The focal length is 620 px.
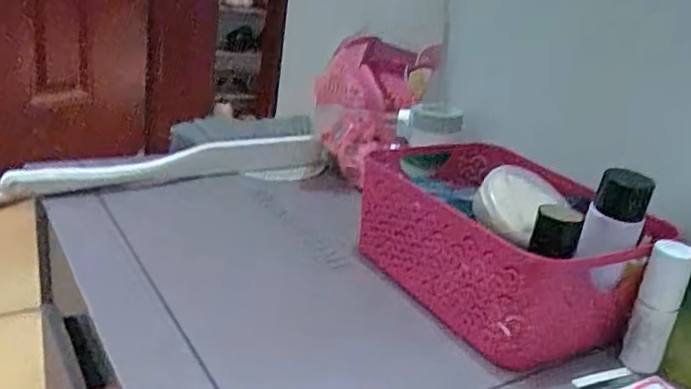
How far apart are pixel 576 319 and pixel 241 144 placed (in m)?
0.437

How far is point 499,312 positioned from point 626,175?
0.445 feet

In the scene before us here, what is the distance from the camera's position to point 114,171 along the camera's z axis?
0.666 meters

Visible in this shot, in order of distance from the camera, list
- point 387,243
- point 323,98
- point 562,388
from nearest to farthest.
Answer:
1. point 562,388
2. point 387,243
3. point 323,98

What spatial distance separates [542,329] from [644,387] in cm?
9.1

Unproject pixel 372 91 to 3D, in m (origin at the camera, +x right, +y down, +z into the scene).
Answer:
(0.031, -0.117, 0.706)

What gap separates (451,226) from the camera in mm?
479

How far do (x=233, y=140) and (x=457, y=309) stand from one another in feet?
1.198

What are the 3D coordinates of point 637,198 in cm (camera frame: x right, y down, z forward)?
(20.9, 0.3, 44.4)

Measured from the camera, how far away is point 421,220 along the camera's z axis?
518mm

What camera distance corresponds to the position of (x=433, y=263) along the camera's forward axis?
0.508 metres

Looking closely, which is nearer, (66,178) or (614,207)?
(614,207)

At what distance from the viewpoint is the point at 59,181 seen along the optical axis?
25.09 inches

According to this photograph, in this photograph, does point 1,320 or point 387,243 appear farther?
point 1,320

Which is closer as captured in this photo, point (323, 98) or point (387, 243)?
point (387, 243)

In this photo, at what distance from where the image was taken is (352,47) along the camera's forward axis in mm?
715

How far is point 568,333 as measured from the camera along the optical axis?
17.91 inches

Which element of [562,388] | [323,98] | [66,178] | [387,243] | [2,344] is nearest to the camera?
[562,388]

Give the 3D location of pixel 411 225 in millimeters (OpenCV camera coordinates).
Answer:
(57, 27, 533)

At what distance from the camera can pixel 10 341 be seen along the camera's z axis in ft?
3.745

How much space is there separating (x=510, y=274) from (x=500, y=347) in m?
0.058

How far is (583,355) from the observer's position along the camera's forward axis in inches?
18.86

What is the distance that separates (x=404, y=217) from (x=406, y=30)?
33.3 cm
